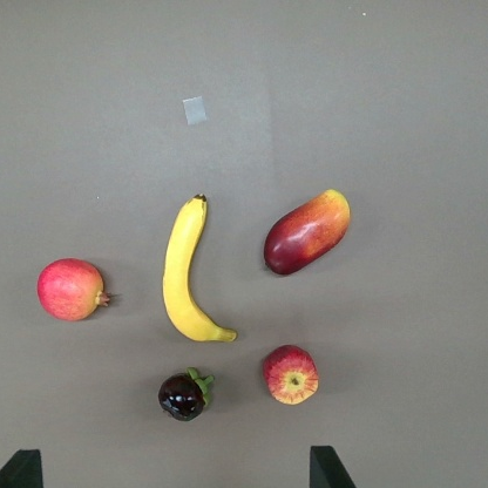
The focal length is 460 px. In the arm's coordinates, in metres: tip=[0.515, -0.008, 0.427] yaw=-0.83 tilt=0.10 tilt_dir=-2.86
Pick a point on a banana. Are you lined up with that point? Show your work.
Banana: pixel (189, 319)
Where the gripper would land: (214, 275)
Offset right in the image ~ -0.032 m
Offset up in the image ~ -0.050 m
Image right, in the arm's axes = (cos(yaw), sin(yaw)) = (cos(-0.83), sin(-0.83)) = (0.675, -0.738)
Image up, in the arm's axes = (-sin(yaw), cos(yaw)) = (0.738, 0.675)
Move = offset right * image right + offset up * image up = -0.032 * (0.675, -0.738) + (-0.050) * (0.738, 0.675) = (-0.059, -0.010) m
Goal = tip + move = (0.515, -0.008) + (-0.059, -0.010) = (0.456, -0.018) m
Length of the move = sqrt((-0.059)**2 + (-0.010)**2) = 0.060 m
Lined up (within 0.02 m)? 0.060 >= 0.02, so no
